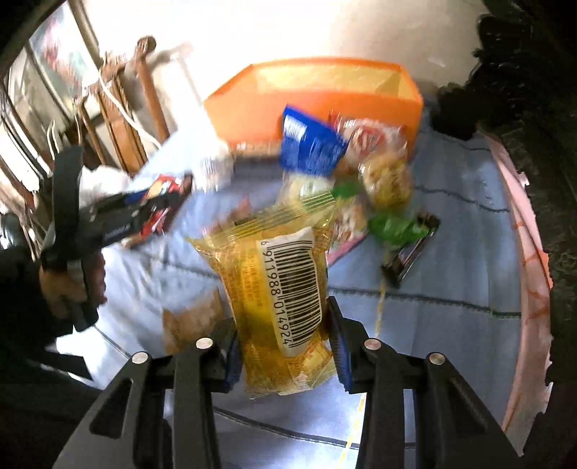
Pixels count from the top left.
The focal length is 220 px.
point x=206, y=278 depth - 25.8 centimetres.
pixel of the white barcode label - x=285, y=288
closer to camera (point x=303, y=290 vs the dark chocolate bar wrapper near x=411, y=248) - Point x=303, y=290.
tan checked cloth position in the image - No tan checked cloth visible.
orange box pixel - x=324, y=104
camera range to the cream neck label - Cream neck label not found.
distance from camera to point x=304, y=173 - 27.3 centimetres.
